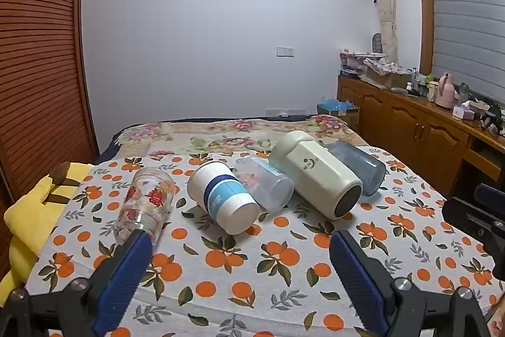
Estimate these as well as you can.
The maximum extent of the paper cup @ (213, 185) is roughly 102 millimetres.
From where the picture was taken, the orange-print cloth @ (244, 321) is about 197 millimetres away.
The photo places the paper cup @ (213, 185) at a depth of 304 millimetres.
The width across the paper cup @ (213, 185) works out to 55 millimetres.
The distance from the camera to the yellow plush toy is 428 millimetres.
